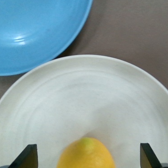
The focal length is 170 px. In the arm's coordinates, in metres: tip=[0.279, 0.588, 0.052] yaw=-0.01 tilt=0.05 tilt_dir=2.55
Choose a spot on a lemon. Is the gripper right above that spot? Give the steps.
Lemon: at (86, 165)
Spot straight below the gripper: (92, 130)
Gap right in the image ~ -0.003 m
Gap up in the image ~ -0.022 m
Image right, in the arm's axes = (cos(yaw), sin(yaw)) = (cos(-0.01), sin(-0.01)) = (1.000, -0.010)
Image up, in the arm's axes = (-sin(yaw), cos(yaw)) = (0.010, 1.000)
Move = gap right * image right + gap up * image up = -0.003 * (1.000, -0.010) + (-0.022) * (0.010, 1.000) = (-0.003, -0.022) m
New position = tip + move = (0.279, 0.588) + (-0.003, -0.022) = (0.276, 0.566) m
Length of the move = sqrt((-0.003)**2 + (-0.022)**2) = 0.022 m
Lined up (within 0.02 m)? 0.022 >= 0.02, so no
